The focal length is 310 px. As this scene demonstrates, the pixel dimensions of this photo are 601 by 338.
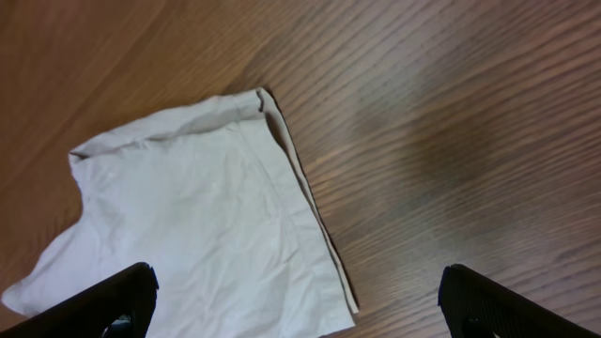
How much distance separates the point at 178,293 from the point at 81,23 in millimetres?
357

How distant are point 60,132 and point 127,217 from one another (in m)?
0.149

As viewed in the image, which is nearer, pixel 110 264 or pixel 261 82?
pixel 261 82

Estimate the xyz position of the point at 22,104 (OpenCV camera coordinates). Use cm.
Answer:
(-38.9, -8.9, 42.6)

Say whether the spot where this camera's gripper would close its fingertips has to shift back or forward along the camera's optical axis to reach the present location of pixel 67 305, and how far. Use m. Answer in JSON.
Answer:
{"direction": "back", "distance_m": 0.030}

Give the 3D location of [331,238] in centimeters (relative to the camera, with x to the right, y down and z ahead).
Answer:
(3.4, 7.3, 31.6)

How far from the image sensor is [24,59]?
15.82 inches

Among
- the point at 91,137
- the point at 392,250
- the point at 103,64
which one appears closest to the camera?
the point at 392,250

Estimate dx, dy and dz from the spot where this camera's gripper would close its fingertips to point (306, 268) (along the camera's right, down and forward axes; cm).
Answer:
(1.0, 7.5, 23.8)

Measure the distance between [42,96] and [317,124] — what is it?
387 millimetres

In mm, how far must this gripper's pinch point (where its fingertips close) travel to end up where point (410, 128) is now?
208

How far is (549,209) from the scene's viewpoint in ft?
0.798

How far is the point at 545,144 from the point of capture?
0.234m

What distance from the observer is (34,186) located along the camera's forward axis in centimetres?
46.1

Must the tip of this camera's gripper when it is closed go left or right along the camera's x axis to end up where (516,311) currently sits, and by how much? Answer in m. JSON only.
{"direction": "right", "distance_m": 0.047}

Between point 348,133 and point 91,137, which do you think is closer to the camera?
point 348,133

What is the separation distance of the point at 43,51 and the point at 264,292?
41.4 cm

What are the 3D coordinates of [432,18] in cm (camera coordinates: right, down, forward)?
(10.7, -11.9, 24.0)

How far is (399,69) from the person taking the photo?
25.6 centimetres

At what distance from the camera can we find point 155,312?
0.433m

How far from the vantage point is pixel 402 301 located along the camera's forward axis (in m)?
0.305

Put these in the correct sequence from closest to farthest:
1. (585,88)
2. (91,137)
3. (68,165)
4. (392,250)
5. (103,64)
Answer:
(585,88) < (392,250) < (103,64) < (91,137) < (68,165)

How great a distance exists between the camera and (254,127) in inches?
12.38

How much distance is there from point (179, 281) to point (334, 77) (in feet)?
1.069

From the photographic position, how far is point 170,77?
334 mm

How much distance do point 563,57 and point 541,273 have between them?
0.573ft
